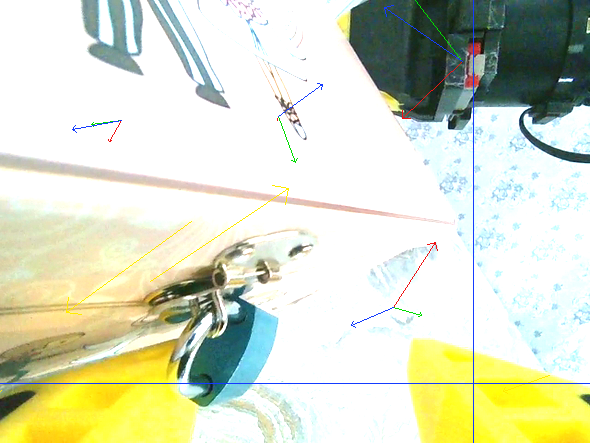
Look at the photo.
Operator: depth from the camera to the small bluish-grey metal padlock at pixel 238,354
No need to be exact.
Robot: ~7 centimeters.
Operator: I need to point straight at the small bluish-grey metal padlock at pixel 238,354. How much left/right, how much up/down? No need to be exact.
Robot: Left by 1 centimeter, then up by 2 centimeters.
